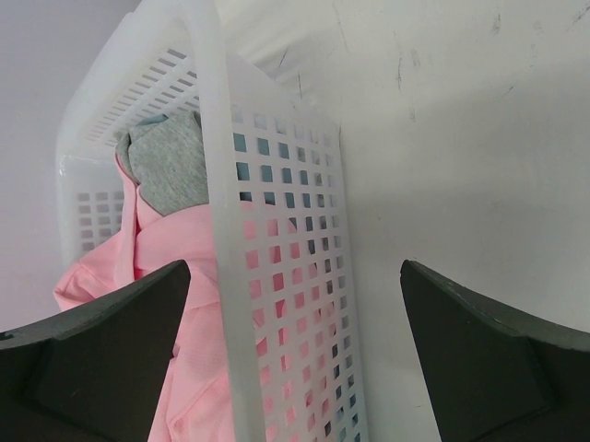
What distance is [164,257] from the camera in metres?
0.187

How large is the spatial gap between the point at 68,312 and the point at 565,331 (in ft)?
0.382

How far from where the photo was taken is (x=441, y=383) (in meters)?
0.109

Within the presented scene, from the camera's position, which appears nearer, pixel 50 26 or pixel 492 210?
pixel 492 210

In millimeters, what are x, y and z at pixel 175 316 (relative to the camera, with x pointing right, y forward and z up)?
(-46, 136, -34)

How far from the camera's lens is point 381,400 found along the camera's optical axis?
20.1 cm

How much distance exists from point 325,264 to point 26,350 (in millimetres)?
134

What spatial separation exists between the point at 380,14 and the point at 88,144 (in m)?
0.231

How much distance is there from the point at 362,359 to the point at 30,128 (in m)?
0.315

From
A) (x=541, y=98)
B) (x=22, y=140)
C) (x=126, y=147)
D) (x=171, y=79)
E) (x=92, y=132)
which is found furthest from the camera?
(x=22, y=140)

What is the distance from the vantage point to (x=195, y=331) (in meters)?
0.176

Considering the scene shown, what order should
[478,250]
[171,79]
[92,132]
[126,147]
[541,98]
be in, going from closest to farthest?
[541,98]
[478,250]
[171,79]
[126,147]
[92,132]

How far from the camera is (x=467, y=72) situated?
0.158 m

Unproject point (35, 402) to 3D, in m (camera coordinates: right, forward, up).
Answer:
(-0.047, 0.064, -0.032)

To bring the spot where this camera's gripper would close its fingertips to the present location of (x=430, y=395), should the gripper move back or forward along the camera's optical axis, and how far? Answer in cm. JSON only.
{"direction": "back", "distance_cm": 3.1}

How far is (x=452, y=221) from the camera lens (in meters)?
0.167

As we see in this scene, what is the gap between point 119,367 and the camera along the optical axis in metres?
0.093

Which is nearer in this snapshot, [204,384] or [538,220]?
[538,220]

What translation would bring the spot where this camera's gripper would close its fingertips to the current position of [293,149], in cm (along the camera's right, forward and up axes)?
(0.0, 1.1, 5.1)

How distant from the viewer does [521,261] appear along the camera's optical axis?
147 millimetres

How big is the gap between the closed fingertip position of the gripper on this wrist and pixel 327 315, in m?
0.038

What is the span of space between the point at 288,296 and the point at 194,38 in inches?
3.83

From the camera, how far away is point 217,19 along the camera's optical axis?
0.111m

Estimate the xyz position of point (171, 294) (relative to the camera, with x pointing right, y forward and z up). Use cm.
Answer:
(-4.6, 13.1, -2.4)

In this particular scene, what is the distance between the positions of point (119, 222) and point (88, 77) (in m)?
0.142

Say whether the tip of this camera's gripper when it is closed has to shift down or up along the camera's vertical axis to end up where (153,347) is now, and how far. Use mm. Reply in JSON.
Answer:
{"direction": "down", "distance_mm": 21}

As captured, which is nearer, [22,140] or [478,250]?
[478,250]
